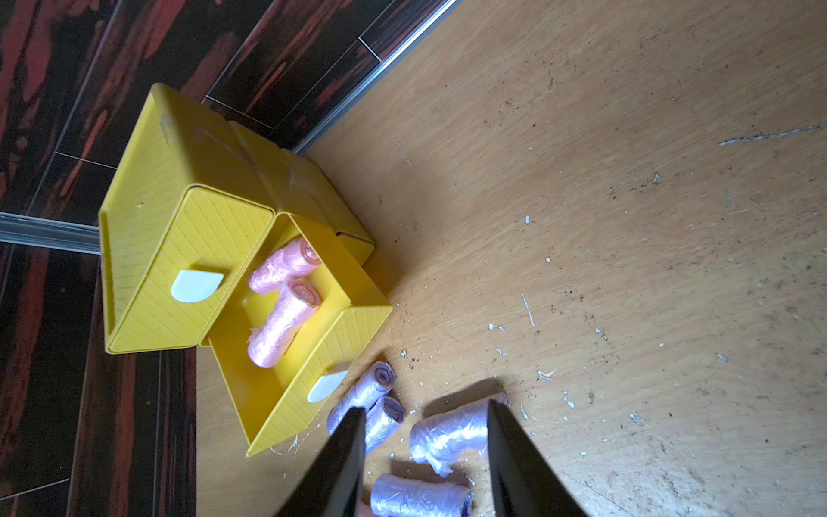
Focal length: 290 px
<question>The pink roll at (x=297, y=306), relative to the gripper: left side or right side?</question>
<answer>left</answer>
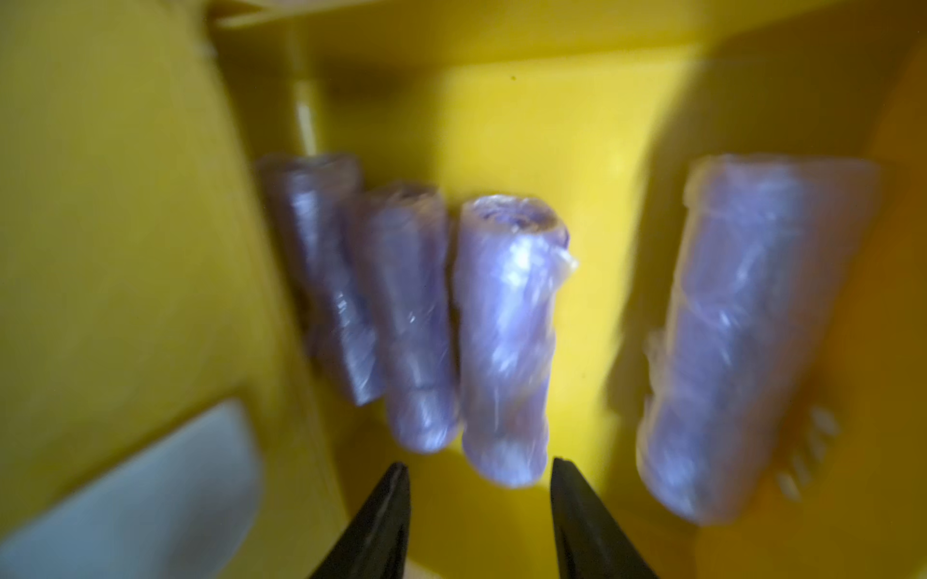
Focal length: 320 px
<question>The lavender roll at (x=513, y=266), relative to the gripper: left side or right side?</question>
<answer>right</answer>
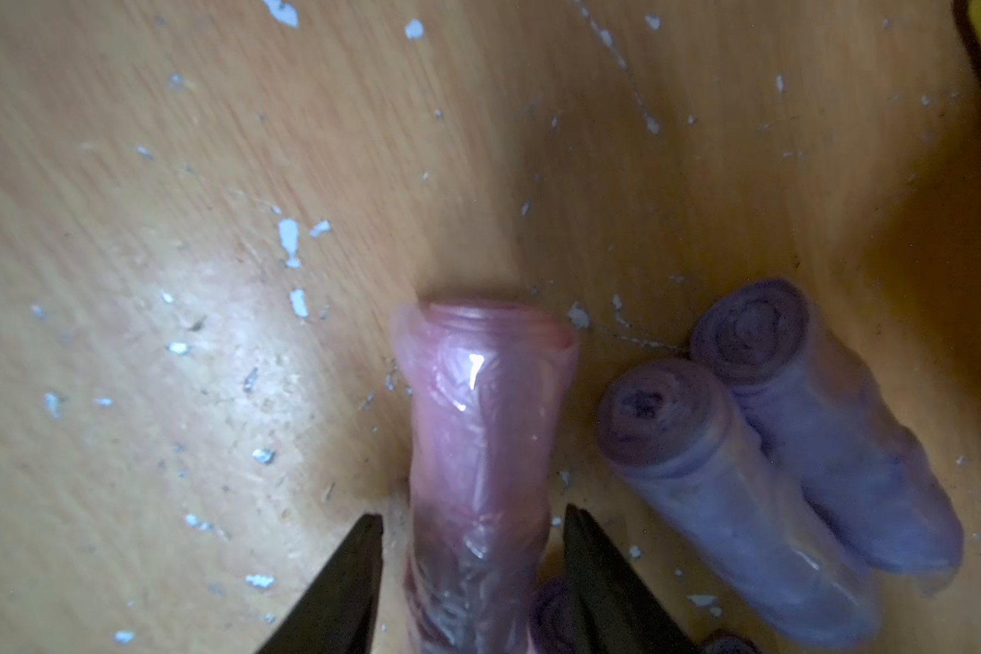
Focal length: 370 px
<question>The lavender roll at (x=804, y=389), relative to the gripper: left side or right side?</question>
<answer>right</answer>
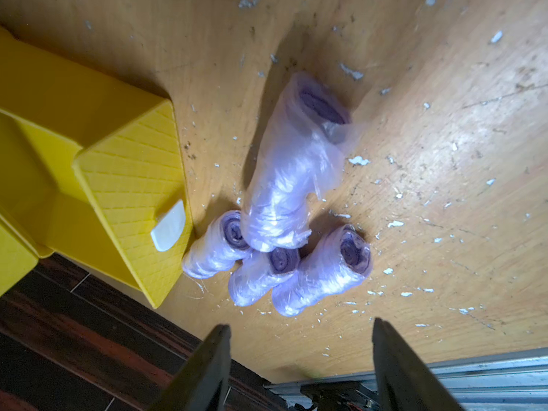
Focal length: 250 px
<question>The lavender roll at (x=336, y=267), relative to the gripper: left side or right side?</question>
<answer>right</answer>
